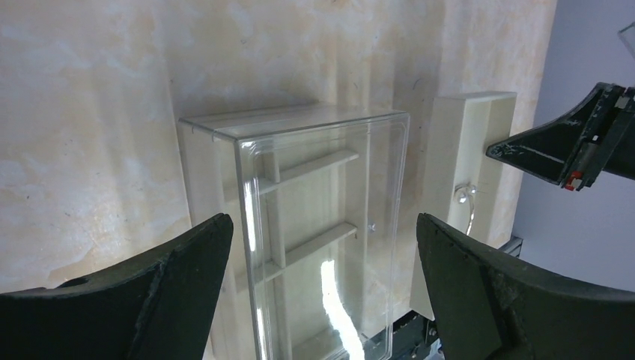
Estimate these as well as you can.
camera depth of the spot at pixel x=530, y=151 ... 344 mm
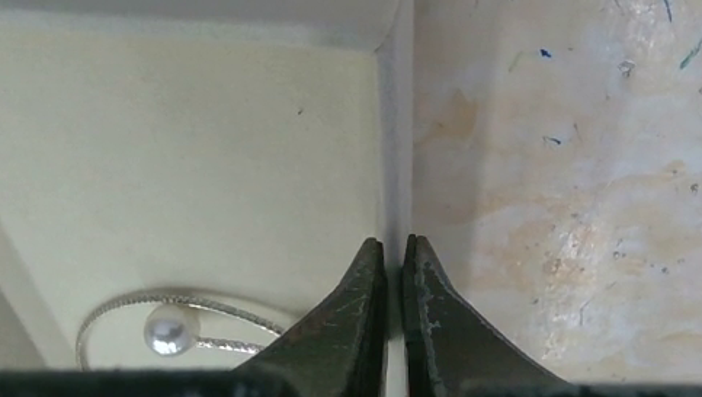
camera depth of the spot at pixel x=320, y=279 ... 174 mm
